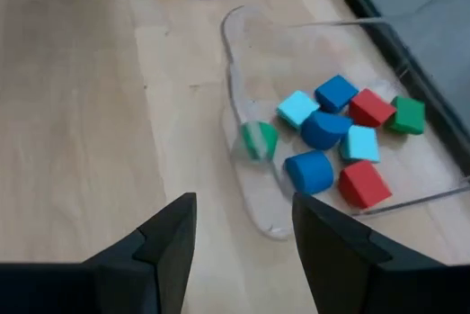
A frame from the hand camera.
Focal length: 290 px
**Question:** Should a person facing the camera turn right to look at the red block at (364, 189)?
[A] no
[B] yes
**Answer:** A

**Question:** Which of the image's two halves, right or left, should you print if you want the red block at (364, 189) in the print?
[A] left
[B] right
**Answer:** B

